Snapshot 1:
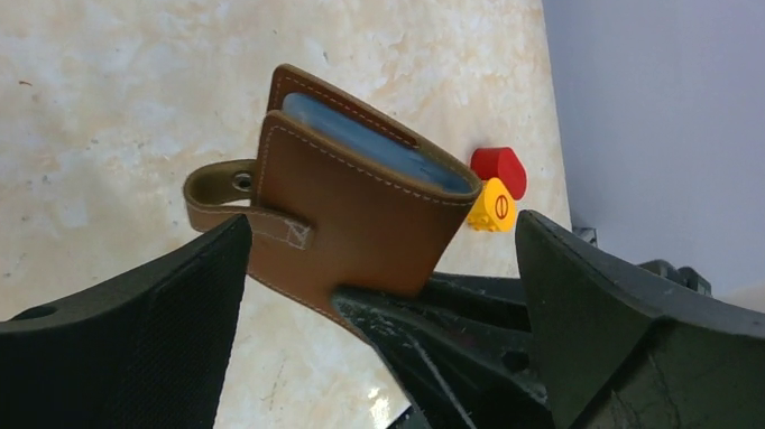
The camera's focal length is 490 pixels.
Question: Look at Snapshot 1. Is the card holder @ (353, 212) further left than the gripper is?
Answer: yes

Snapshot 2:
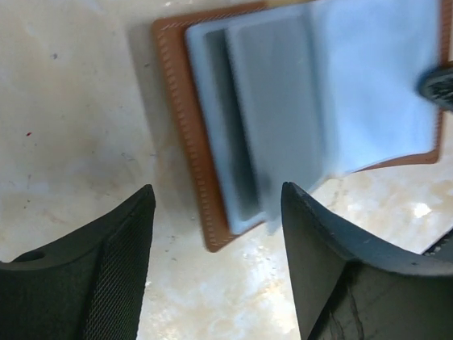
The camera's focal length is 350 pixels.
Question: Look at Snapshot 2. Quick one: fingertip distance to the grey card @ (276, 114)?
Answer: From the end effector fingertips to the grey card @ (276, 114) it is 47mm.

